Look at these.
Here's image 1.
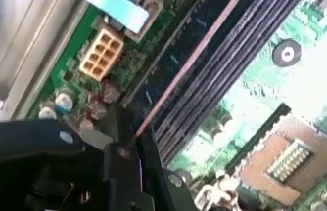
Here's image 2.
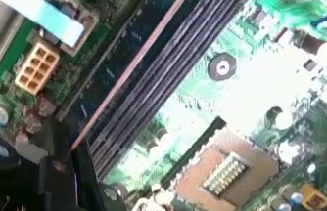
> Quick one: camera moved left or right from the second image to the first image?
left
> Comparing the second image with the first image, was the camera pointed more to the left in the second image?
no
